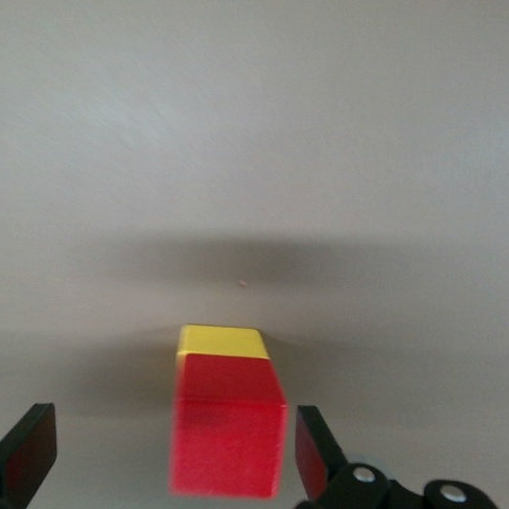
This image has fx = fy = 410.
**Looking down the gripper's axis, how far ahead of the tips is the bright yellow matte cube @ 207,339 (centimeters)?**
9 cm

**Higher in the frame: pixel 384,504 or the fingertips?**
the fingertips

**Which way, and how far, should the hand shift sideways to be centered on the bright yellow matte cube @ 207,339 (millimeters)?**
13 mm right

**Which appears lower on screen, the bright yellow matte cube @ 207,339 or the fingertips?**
the fingertips

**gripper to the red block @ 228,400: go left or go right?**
right

